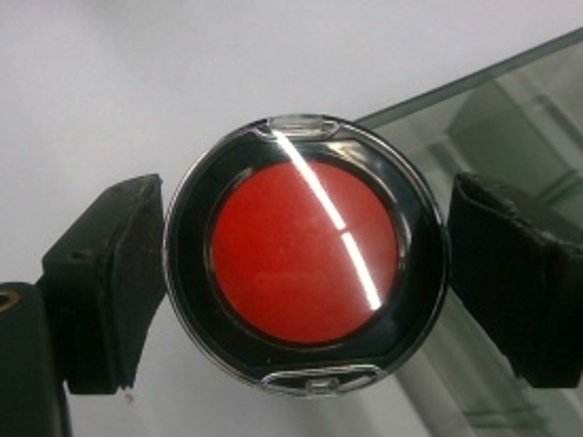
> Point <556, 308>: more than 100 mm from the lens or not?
nope
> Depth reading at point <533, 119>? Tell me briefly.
Roughly 214 mm from the viewpoint.
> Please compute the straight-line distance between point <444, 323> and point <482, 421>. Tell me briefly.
The distance is about 33 mm.
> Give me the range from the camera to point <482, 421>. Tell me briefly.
Depth: 156 mm.
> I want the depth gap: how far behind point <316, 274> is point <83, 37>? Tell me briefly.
Just about 123 mm.
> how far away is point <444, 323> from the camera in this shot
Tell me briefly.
It's 169 mm away.
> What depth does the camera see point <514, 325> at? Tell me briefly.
Looks like 81 mm.
